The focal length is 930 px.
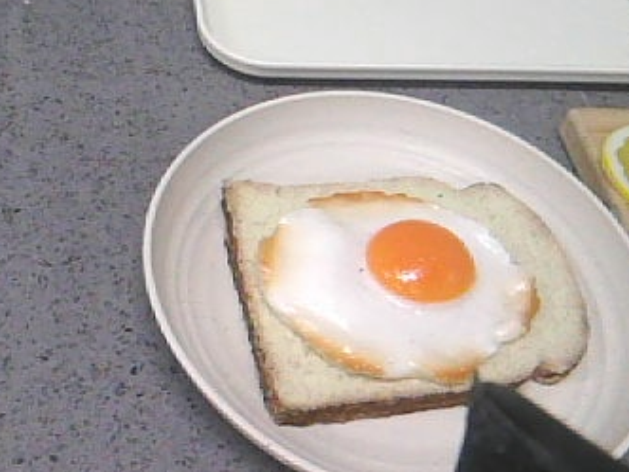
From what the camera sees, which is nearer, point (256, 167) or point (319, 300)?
point (319, 300)

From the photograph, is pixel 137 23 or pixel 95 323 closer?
pixel 95 323

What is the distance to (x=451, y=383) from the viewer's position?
0.337m

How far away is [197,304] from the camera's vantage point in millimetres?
354

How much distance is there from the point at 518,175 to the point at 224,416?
185 millimetres

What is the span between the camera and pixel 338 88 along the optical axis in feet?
1.529

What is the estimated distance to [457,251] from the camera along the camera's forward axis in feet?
1.201

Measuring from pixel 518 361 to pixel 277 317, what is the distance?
0.089 m

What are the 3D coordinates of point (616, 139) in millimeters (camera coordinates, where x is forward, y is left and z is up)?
(455, -139, 45)

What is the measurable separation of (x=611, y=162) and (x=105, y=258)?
0.234 m

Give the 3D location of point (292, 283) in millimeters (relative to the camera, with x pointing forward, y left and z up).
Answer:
(344, 8, -17)

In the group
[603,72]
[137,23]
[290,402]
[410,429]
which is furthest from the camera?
[603,72]

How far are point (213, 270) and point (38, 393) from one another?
86 mm

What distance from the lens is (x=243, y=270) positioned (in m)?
0.353

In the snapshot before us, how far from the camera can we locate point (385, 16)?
0.509 meters

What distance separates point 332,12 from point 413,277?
20.2cm

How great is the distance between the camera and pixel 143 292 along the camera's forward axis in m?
0.359

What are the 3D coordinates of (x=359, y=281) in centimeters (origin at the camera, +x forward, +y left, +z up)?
(35.1, -1.6, -1.7)

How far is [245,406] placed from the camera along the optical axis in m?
0.326

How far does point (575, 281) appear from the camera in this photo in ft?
1.268

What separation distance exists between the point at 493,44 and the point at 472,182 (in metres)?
0.122

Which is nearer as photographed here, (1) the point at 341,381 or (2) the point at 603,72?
(1) the point at 341,381

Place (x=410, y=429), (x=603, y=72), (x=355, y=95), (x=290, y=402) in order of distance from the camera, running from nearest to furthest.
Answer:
(x=290, y=402) → (x=410, y=429) → (x=355, y=95) → (x=603, y=72)
